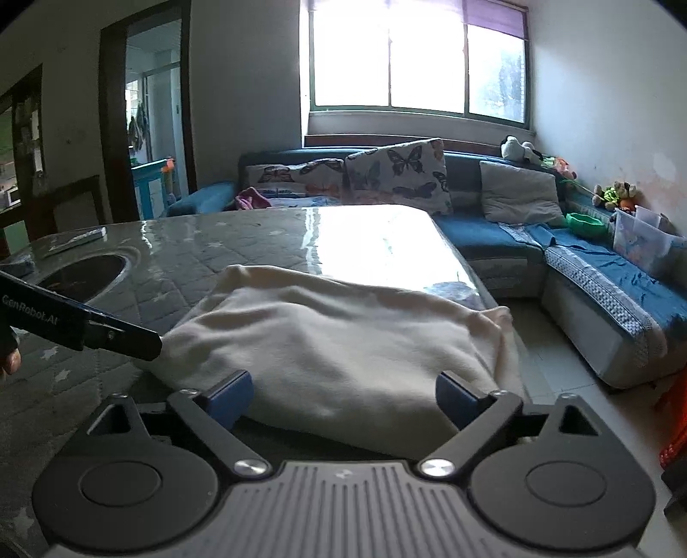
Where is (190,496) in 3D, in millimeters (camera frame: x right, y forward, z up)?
(-28, 46, -37)

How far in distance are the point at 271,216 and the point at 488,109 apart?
9.143 feet

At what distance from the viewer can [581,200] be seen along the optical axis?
1655 millimetres

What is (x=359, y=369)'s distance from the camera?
19.8 cm

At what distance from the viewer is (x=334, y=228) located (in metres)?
0.517

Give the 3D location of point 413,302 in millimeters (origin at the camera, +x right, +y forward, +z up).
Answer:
(60, 267, -4)

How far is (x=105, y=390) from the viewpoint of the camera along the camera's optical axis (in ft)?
0.652

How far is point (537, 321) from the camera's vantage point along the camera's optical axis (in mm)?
1407

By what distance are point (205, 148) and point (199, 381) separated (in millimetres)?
2178

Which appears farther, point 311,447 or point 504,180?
point 504,180

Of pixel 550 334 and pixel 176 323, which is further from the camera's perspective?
pixel 550 334

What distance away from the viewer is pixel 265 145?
1.898 m

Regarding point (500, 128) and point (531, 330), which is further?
point (500, 128)

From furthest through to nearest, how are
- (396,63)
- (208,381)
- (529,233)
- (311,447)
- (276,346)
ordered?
1. (396,63)
2. (529,233)
3. (276,346)
4. (208,381)
5. (311,447)

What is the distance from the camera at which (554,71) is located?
170.0 cm

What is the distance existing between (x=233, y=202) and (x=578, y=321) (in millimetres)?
1827

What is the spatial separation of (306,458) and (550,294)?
63.82 inches

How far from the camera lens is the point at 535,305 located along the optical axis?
5.044 feet

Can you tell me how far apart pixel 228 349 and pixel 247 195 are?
5.163 ft

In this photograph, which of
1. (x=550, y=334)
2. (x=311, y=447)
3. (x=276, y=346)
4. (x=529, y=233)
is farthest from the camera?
(x=529, y=233)

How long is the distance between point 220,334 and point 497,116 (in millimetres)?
3145

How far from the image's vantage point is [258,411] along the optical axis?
18.0cm

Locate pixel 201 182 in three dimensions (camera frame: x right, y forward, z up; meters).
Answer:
(-1.000, 1.986, 0.816)
